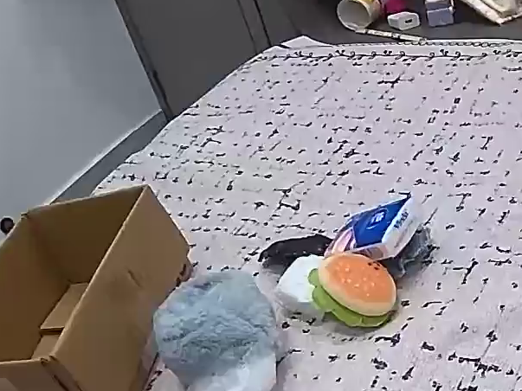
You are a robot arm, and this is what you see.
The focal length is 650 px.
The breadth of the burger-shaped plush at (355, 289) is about 0.060m.
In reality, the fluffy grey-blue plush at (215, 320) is 0.082m wide.
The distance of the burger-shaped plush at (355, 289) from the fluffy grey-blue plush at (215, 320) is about 0.096m.
